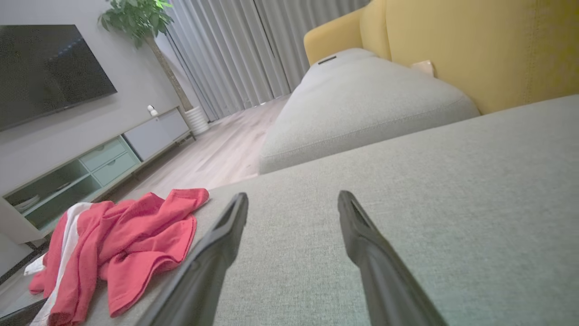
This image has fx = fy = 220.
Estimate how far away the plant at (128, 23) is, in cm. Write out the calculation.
Actual size ≈ 71.9 cm
Edge pixels: (101, 23), (168, 23)
Apparent size = 168 - 101 = 67 px
Distance from the camera = focal length × actual size / apparent size = 220 × 71.9 / 67 = 236.1 cm
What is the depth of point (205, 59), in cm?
346.8
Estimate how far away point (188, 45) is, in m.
3.39
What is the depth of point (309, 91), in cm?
95.7
